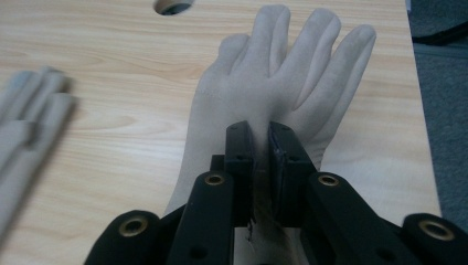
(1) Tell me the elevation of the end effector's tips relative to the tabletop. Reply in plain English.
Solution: The drop is 2.4 inches.
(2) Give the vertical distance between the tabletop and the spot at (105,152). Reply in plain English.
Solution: Its height is 0.0 inches.
